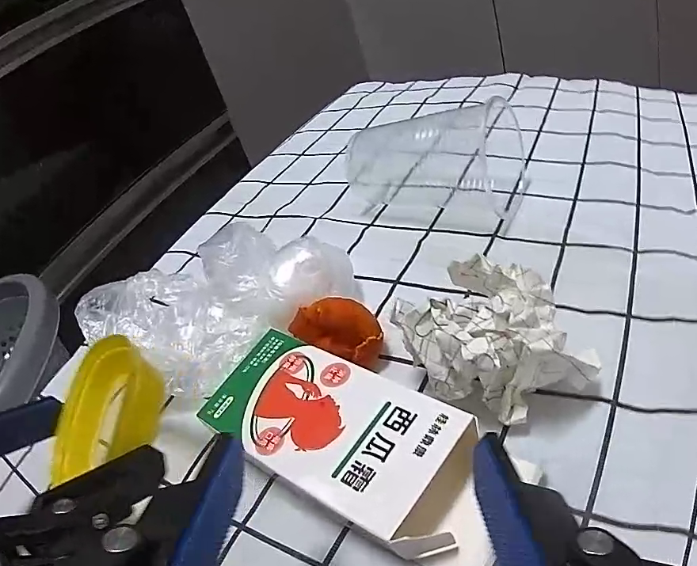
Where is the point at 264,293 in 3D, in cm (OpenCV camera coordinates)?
(-3.9, 0.5, 22.7)

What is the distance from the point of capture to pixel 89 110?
564 millimetres

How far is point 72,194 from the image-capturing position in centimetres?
56.5

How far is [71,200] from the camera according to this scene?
0.57 meters

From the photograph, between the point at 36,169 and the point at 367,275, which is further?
the point at 36,169

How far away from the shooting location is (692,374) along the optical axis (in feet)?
0.50

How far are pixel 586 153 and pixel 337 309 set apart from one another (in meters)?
0.22

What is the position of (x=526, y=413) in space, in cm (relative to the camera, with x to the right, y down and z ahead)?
(6.4, 4.6, 16.1)

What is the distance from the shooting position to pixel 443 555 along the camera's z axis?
0.452ft

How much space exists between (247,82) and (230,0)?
163 millimetres

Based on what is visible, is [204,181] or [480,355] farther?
[204,181]

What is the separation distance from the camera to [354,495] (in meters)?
0.14

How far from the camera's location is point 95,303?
0.23 meters

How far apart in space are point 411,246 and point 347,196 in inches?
3.21

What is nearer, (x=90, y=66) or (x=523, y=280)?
(x=523, y=280)

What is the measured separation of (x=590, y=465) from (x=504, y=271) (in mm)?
80

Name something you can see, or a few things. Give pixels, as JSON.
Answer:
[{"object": "yellow ring", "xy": [102, 404]}]

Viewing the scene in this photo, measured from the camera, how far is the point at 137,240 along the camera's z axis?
2.200ft
